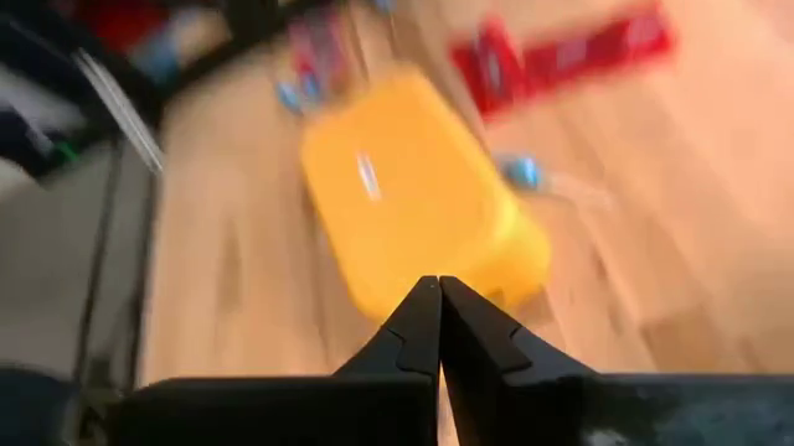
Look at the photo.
Straight-line range from the fingertips to the yellow bin at x=410, y=212: 138 millimeters.
